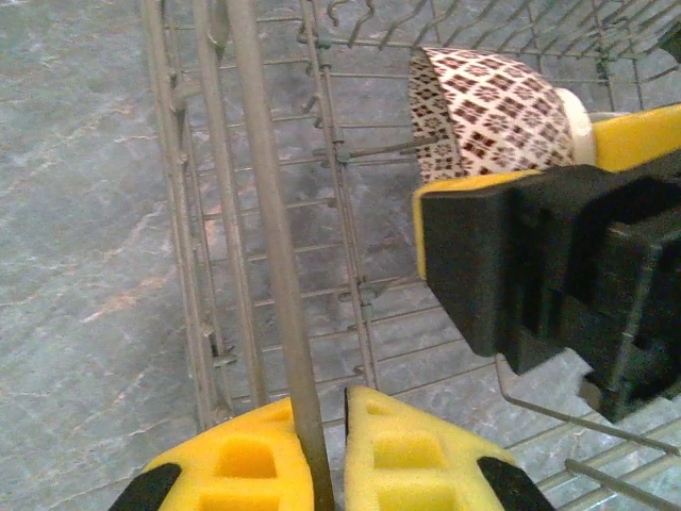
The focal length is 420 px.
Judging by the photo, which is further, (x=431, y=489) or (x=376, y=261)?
(x=376, y=261)

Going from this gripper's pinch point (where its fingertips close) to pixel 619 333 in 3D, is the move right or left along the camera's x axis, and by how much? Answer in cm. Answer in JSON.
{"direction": "right", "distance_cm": 6.1}

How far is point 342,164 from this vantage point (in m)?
0.338

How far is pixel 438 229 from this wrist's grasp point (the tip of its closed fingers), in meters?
0.065

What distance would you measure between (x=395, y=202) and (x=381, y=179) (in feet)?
0.075

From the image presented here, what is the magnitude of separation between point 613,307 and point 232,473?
0.274 feet

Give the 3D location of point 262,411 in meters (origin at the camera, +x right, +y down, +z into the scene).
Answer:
(-0.014, 0.030, 0.080)

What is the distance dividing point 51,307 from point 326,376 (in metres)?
0.189

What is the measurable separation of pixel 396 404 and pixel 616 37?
57.0 centimetres

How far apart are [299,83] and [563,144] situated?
0.232 meters

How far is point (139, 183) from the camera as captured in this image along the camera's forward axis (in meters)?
0.284

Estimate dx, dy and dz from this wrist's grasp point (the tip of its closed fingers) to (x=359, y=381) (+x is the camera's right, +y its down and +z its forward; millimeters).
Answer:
(17, 63, 233)

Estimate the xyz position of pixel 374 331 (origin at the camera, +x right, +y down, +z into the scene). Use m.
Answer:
(0.031, 0.060, 0.335)

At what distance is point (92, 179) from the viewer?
0.899ft

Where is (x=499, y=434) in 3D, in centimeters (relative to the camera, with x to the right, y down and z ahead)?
(14.5, 15.8, 36.8)

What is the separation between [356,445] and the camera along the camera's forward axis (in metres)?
0.067

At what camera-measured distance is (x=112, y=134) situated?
0.922 ft

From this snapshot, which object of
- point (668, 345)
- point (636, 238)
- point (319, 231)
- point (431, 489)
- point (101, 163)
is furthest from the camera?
point (319, 231)

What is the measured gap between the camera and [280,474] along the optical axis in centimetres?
6.3

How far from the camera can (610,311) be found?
9.0 cm

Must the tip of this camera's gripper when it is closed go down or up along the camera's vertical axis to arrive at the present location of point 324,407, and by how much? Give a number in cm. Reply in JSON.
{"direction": "down", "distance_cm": 7.9}

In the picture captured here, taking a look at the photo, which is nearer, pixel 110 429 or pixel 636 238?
pixel 636 238

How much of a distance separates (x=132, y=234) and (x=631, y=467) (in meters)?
0.513

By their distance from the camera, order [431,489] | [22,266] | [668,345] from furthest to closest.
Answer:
[22,266] → [668,345] → [431,489]

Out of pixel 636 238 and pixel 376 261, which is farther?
pixel 376 261

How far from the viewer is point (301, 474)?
6.1cm

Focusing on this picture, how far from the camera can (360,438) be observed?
0.069m
